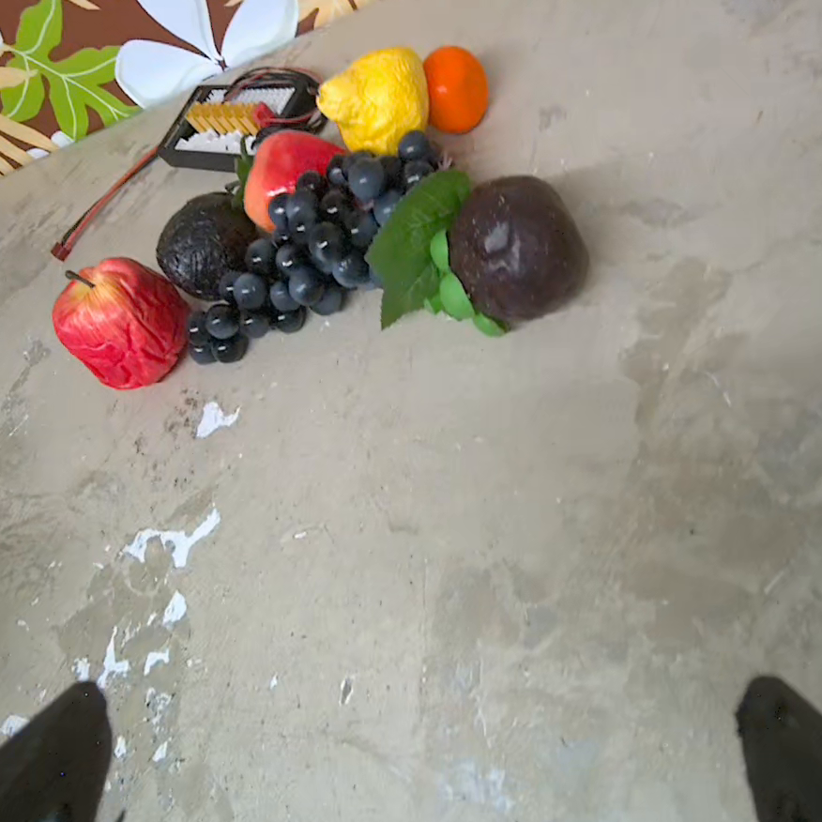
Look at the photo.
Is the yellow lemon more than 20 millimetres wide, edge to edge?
yes
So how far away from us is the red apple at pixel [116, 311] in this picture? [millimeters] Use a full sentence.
The image puts the red apple at pixel [116, 311] at a depth of 357 millimetres.
